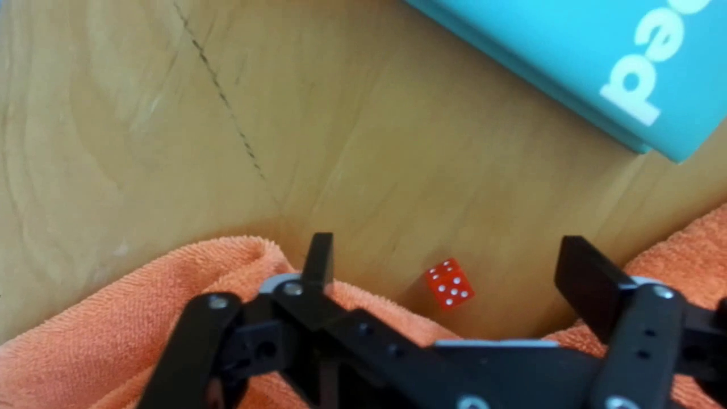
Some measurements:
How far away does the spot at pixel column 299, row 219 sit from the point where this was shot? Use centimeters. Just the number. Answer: 18.7
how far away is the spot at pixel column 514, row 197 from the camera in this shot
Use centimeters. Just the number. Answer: 18.8
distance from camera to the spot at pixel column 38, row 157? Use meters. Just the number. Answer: 0.176
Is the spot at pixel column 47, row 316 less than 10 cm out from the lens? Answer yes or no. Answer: No
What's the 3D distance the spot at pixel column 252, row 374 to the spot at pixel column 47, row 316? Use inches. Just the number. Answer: 5.6
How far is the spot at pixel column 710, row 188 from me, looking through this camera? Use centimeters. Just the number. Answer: 19.1
